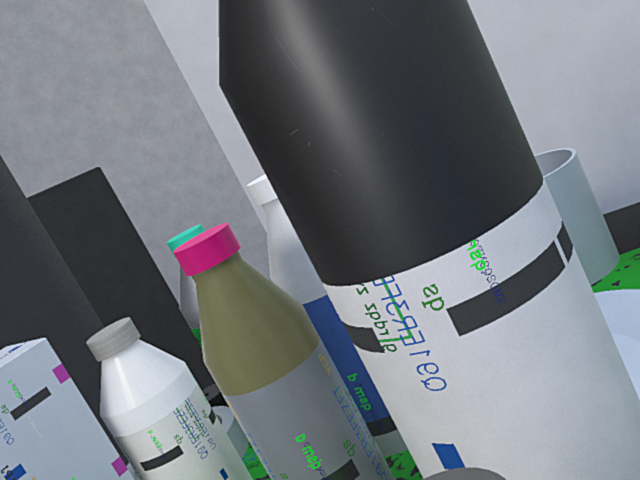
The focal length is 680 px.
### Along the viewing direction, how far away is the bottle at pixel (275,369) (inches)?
12.4 inches

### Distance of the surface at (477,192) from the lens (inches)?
8.1 inches

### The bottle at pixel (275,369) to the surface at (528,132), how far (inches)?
21.2 inches

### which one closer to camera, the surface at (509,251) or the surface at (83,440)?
The surface at (509,251)

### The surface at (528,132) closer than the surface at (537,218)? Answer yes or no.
No

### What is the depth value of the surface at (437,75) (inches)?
7.9 inches

